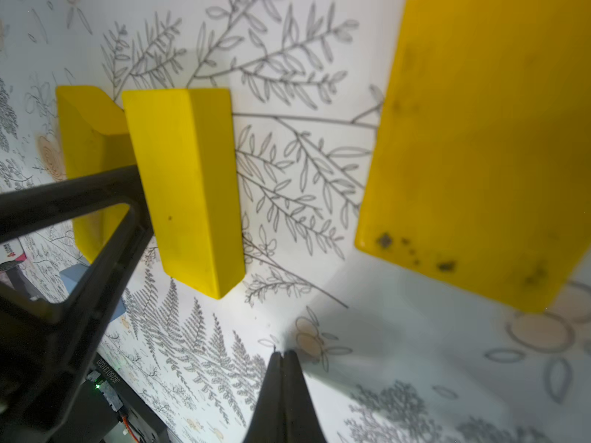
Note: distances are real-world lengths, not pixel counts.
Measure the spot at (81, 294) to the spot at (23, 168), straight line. In the real scene, the spot at (81, 294) and the spot at (23, 168) are separated by 20.0 centimetres, point to point.
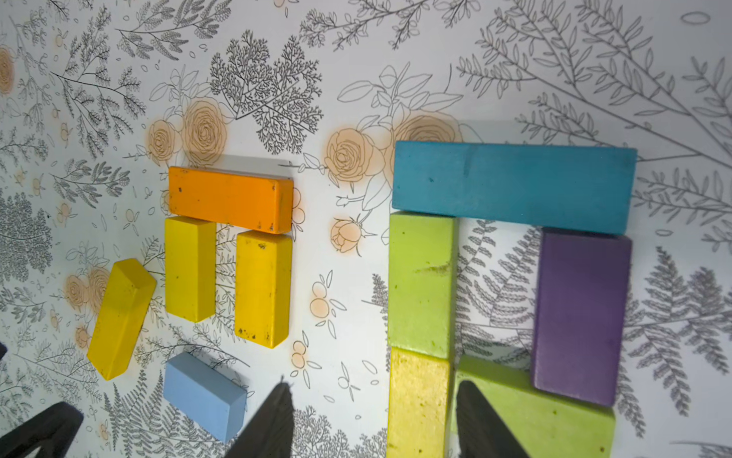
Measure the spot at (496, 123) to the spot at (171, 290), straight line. In the real scene, the spot at (496, 123) and the spot at (171, 290) are separated by 22.0 centimetres, point to point.
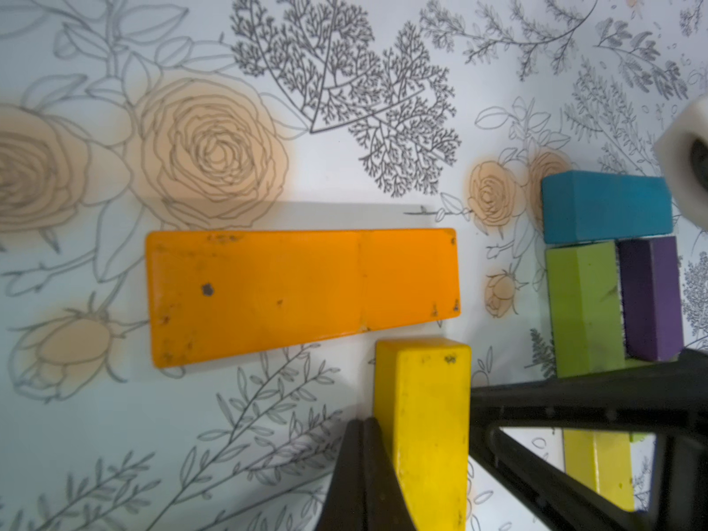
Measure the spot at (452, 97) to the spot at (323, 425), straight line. In the real scene, the spot at (452, 97) and the spot at (323, 425) are separated by 12.2 centimetres, point to point.
